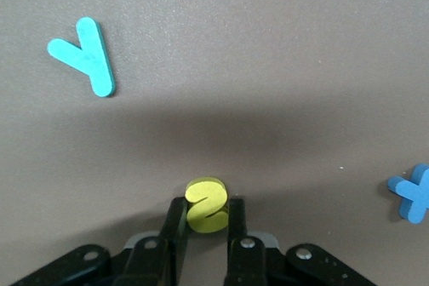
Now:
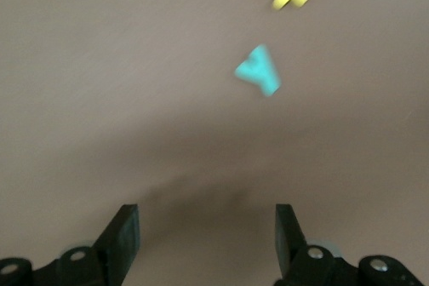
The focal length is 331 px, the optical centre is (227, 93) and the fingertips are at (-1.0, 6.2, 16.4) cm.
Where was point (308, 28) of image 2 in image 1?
out of view
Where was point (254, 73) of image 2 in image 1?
[78, 57]
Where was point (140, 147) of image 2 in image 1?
out of view
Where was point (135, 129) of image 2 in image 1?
out of view
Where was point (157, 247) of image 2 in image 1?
out of view
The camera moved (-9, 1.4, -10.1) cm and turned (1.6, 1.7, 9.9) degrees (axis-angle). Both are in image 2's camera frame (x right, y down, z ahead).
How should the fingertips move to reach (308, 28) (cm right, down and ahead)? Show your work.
In image 1: out of view, so can't triangulate
Estimated depth ≈ 25.5 cm
Right of the camera = (x − centre x) × depth ÷ focal length = (308 − 227) × 25.5 ÷ 331 = 6.2 cm
Down from the camera = (y − centre y) × depth ÷ focal length = (28 − 93) × 25.5 ÷ 331 = -5.0 cm
Offset = (right, down, depth) − fingertips = (6.2, -5.0, 25.5) − (-1.0, 6.2, 16.4) = (7.2, -11.2, 9.1) cm
Between the fingers? no
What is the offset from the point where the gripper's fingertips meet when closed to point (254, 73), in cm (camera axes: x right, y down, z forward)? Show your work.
In image 1: (78, 57)
Lens distortion: small
With the camera's turn undone = (78, 57) rotated by (-1.6, -1.7, -9.9) degrees = (63, 93)
Shift in x = 63 − 254 = -191 px
Pixels from centre = 63 − 227 = -164 px
Depth = (focal length × move right − pixels from centre × move ahead) ÷ shift = (331 × (-9) − (-164) × (-10.1)) ÷ (-191) = (-2979 − 1656.4) ÷ (-191) = -4635.4 ÷ (-191) = 24.3 cm
Right of the camera = (x − centre x) × depth ÷ focal length = (254 − 227) × 24.3 ÷ 331 = 2.0 cm
Down from the camera = (y − centre y) × depth ÷ focal length = (73 − 93) × 24.3 ÷ 331 = -1.5 cm
Offset = (right, down, depth) − fingertips = (2.0, -1.5, 24.3) − (-1.0, 6.2, 16.4) = (3.0, -7.7, 7.9) cm
Between the fingers? no
